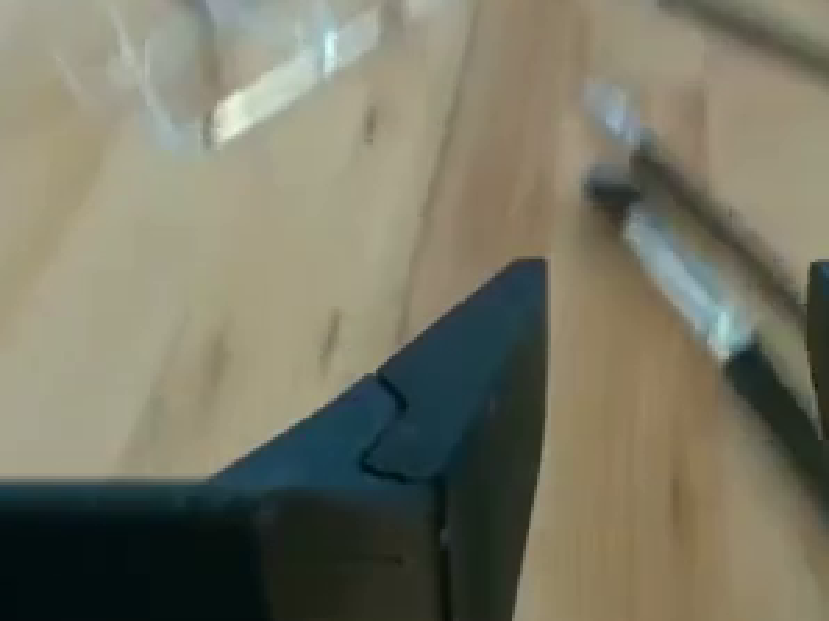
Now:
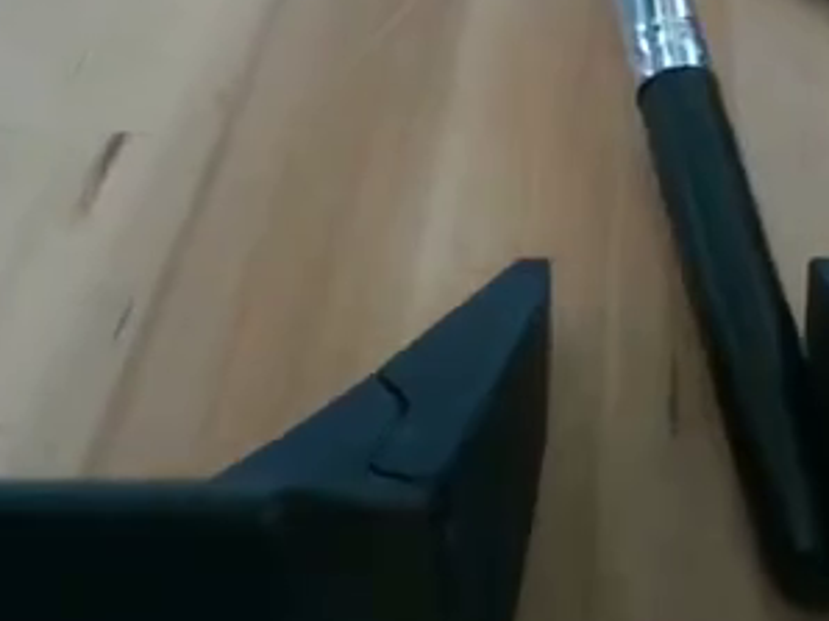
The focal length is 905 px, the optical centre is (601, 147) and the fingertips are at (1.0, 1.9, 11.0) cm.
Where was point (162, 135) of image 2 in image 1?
[361, 320]
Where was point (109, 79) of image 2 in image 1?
[316, 280]
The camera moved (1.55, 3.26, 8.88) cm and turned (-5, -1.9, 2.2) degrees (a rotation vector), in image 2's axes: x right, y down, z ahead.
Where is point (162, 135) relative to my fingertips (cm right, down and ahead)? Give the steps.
Match in image 1: (361, 320)
Lens distortion: small
Without the rotation = (361, 320) rotated by (5, 1.9, -2.2) degrees = (401, 247)
Shift in x = 401 - 162 = 239 px
Pixels from centre = 401 - 601 = -200 px
Depth = (focal length · move right - pixels from centre · move ahead) / shift = (905 · 1.55 - (-200) · 8.88) / 239 = (1402.75 - (-1776)) / 239 = 3178.75 / 239 = 13.3 cm
Right of the camera = (x - centre x) · depth / focal length = (162 - 601) · 13.3 / 905 = -6.5 cm
Down from the camera = (y - centre y) · depth / focal length = (135 - 147) · 13.3 / 905 = -0.2 cm
Offset = (right, down, depth) - fingertips = (-6.5, -0.2, 13.3) - (1.0, 1.9, 11.0) = (-7.5, -2.1, 2.3) cm
If I closed now, would that point be between the fingertips? no
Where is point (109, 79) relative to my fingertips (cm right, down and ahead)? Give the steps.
Match in image 1: (316, 280)
Lens distortion: small
Without the rotation = (316, 280) rotated by (5, 1.9, -2.2) degrees = (355, 209)
Shift in x = 355 - 109 = 246 px
Pixels from centre = 355 - 601 = -246 px
Depth = (focal length · move right - pixels from centre · move ahead) / shift = (905 · 1.55 - (-246) · 8.88) / 246 = (1402.75 - (-2184.48)) / 246 = 3587.23 / 246 = 14.6 cm
Right of the camera = (x - centre x) · depth / focal length = (109 - 601) · 14.6 / 905 = -7.9 cm
Down from the camera = (y - centre y) · depth / focal length = (79 - 147) · 14.6 / 905 = -1.1 cm
Offset = (right, down, depth) - fingertips = (-7.9, -1.1, 14.6) - (1.0, 1.9, 11.0) = (-8.9, -3.0, 3.6) cm
If I closed now, would that point be between the fingertips? no
